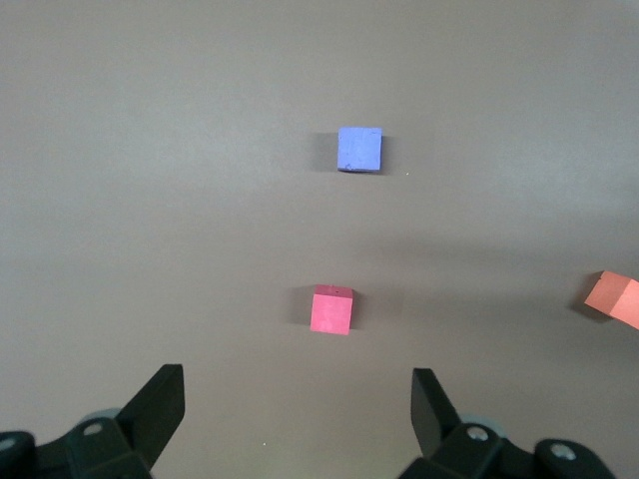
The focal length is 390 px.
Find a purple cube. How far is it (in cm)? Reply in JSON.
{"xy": [359, 150], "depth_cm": 55.3}
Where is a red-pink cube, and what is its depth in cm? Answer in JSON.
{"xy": [331, 310], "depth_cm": 59.3}
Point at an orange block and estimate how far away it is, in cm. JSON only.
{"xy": [614, 297], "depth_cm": 58.1}
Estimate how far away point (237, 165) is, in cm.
62.2
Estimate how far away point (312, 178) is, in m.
0.620
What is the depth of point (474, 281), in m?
0.634
